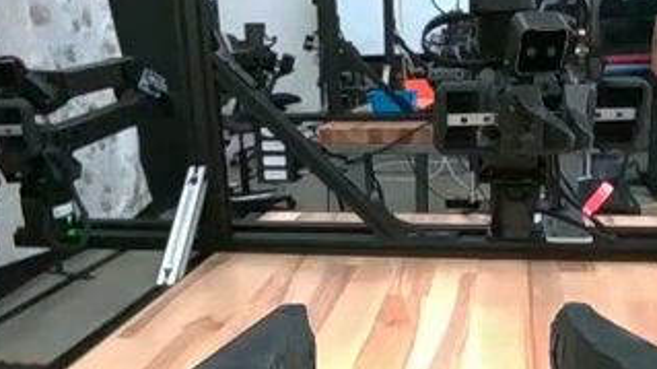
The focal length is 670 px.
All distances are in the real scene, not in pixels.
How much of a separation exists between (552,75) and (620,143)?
10.1 cm

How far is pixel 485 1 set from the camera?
61.9cm

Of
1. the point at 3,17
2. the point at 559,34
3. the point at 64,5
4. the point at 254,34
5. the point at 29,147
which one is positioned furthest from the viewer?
the point at 64,5

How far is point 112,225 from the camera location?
906 millimetres

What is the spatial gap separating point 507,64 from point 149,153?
350.4 centimetres

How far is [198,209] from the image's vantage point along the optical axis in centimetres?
79.3

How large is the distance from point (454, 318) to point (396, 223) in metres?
0.204

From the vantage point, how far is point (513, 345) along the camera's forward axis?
53.6 cm

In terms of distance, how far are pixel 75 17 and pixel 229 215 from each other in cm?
305.9

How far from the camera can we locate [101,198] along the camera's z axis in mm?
3507

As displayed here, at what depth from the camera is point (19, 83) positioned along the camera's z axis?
2.667 feet

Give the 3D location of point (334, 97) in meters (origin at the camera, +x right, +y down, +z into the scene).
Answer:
(0.026, -0.288, 2.279)

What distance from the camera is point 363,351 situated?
54.4 cm

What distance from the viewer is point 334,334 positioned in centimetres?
57.9

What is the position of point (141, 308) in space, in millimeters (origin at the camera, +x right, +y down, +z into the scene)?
(-183, 122, 669)

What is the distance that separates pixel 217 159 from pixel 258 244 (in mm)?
112

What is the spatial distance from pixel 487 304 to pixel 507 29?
0.837 feet

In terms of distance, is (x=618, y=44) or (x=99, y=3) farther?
(x=618, y=44)

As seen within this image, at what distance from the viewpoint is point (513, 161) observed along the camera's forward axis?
712 mm

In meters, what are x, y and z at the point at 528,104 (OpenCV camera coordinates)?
(0.167, -0.067, 0.552)

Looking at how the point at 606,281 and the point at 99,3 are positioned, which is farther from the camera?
the point at 99,3

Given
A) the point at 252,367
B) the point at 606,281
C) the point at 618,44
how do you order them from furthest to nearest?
the point at 618,44 → the point at 606,281 → the point at 252,367
